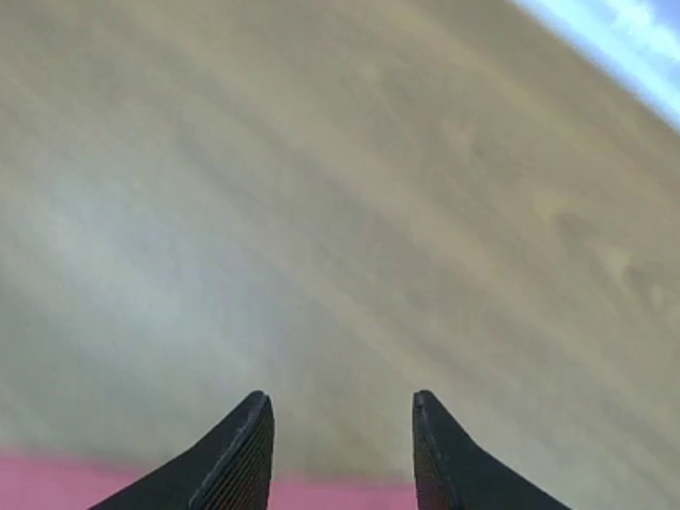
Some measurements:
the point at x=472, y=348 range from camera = 268 mm
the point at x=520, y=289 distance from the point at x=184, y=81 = 160 mm
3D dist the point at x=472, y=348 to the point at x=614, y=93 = 123 mm
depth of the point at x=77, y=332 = 272 mm
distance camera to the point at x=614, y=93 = 292 mm
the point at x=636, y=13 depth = 301 mm
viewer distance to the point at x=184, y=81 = 295 mm
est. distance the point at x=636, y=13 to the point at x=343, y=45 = 126 mm
